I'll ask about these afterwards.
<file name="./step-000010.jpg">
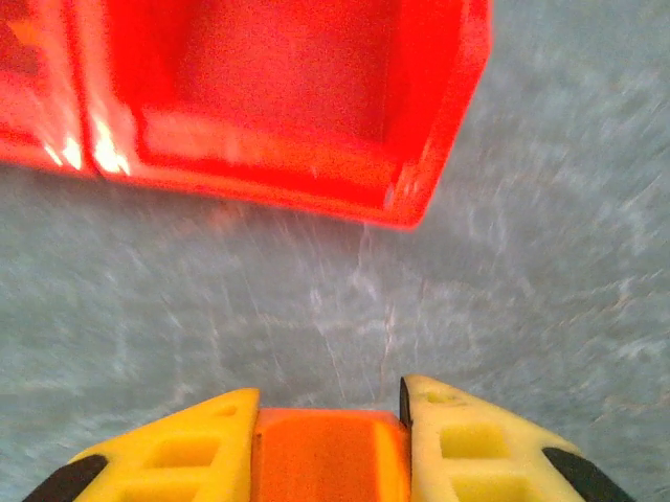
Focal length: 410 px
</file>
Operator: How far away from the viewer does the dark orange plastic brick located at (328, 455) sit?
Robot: approximately 7.8 cm
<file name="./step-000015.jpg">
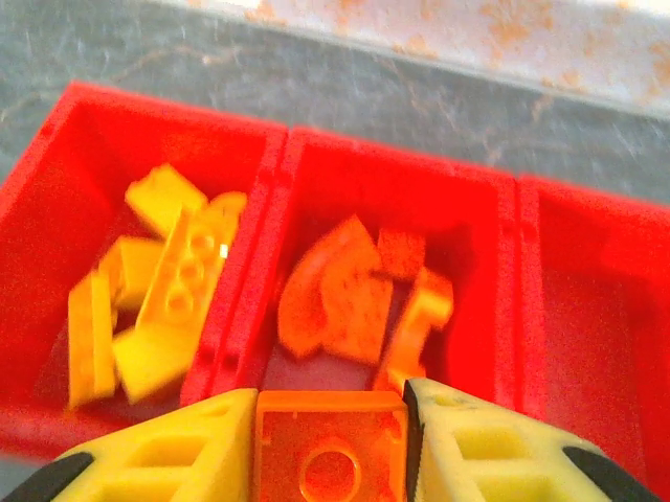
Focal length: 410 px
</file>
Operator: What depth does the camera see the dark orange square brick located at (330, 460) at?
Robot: approximately 8.1 cm
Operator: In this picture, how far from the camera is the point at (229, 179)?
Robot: approximately 25.1 cm
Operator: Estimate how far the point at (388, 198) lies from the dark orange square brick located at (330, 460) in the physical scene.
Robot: approximately 17.7 cm
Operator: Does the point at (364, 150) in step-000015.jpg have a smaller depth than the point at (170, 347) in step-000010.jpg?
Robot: no
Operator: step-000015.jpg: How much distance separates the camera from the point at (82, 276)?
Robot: approximately 24.5 cm
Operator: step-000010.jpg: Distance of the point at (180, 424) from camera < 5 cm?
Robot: no
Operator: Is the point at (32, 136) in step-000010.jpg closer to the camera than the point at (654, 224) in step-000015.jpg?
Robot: yes
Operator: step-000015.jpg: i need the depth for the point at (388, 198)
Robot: approximately 23.9 cm
